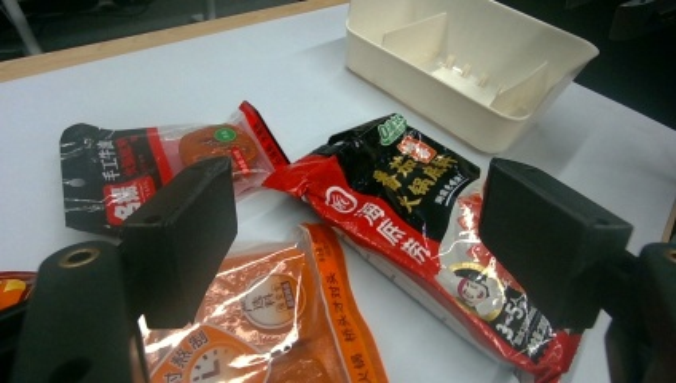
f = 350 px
> More than 4 centimetres between the camera and the point at 182,280?
1. Yes
2. No
1. Yes
> More than 11 centimetres between the camera and the point at 397,233?
1. No
2. Yes
2. Yes
> More than 2 centimetres between the camera and the point at 53,348?
1. No
2. Yes
2. Yes
> More than 50 centimetres between the camera and the point at 412,351?
1. No
2. Yes
1. No
> More than 48 centimetres between the camera and the point at 113,185?
1. Yes
2. No
2. No
> More than 40 centimetres between the camera and the point at 327,189?
1. No
2. Yes
1. No
> what is distance of the point at 498,347 to the camera
1. 34.4 centimetres
2. 18.8 centimetres
2. 18.8 centimetres
